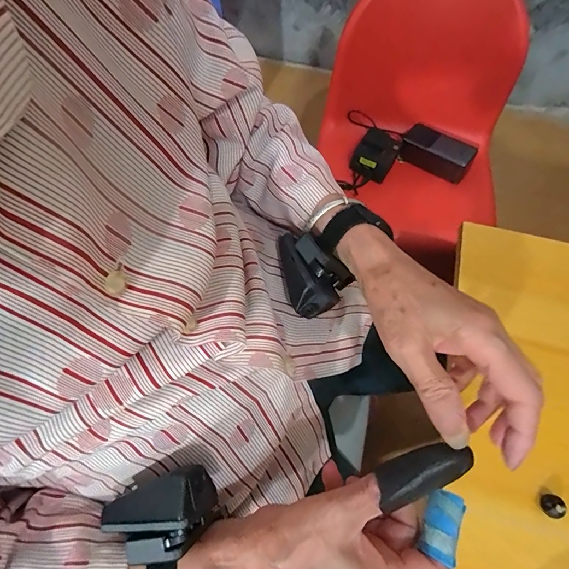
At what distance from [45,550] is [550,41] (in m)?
1.461

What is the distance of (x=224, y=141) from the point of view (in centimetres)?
29.1

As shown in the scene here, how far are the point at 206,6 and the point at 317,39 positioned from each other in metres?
1.113

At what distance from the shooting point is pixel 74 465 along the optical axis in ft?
0.779

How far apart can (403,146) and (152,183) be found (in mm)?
631

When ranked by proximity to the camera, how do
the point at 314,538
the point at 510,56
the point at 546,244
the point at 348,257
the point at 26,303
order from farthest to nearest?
the point at 510,56
the point at 546,244
the point at 348,257
the point at 314,538
the point at 26,303

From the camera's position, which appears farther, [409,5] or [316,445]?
[409,5]

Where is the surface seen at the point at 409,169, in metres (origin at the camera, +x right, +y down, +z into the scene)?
(0.245, -0.223, 0.723)

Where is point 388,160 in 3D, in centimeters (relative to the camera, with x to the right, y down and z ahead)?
(19.1, -22.5, 67.6)

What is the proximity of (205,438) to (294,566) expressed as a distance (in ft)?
0.307

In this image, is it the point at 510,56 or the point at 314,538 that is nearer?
the point at 314,538

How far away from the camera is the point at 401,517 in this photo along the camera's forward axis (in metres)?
0.237

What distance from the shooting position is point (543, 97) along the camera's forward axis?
1.154 meters

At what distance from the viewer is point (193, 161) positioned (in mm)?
226

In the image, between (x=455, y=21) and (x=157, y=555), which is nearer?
(x=157, y=555)

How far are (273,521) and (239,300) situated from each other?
13.3 centimetres

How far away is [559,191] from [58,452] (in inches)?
54.80

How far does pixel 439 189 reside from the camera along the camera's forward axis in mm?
704

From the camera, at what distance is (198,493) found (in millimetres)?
213

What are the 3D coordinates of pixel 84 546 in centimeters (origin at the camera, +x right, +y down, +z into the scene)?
(-12.4, 16.3, 22.5)

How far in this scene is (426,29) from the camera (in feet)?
2.135

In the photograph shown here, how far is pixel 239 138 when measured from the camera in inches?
11.46

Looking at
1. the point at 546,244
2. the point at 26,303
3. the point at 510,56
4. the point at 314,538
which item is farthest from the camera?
the point at 510,56
